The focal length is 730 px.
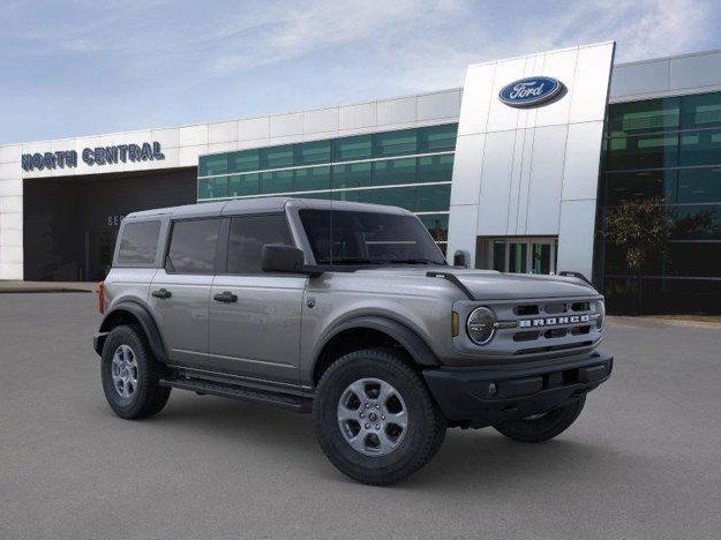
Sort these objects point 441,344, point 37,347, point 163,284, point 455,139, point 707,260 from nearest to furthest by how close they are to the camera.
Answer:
point 441,344 < point 163,284 < point 37,347 < point 707,260 < point 455,139

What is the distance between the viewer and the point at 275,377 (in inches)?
217

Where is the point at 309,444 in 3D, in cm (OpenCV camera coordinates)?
(-40, 139, 582)

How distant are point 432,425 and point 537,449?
1634 mm

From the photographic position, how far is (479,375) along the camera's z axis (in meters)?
4.46

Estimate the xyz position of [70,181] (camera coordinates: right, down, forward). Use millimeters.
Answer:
(-19759, -6023, 49859)

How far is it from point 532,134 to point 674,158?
4.88m

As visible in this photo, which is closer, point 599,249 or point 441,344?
point 441,344

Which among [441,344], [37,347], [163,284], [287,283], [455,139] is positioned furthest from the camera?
[455,139]

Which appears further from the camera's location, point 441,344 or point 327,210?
point 327,210

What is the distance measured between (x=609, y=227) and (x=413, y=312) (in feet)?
71.4

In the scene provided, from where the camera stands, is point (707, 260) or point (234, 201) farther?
point (707, 260)

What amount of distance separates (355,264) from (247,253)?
0.95 m

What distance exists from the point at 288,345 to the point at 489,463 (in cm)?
170

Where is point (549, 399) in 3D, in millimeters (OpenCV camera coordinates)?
(1242, 852, 4804)

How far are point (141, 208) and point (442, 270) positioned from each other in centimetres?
4344

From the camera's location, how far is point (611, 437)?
20.2 feet

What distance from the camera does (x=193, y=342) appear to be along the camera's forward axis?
6102mm

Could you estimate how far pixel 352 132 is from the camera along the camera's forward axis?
3222cm

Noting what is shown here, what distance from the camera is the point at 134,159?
1683 inches

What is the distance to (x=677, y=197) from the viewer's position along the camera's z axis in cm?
2426

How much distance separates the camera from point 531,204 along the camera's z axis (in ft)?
79.0

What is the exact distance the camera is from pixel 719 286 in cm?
2368
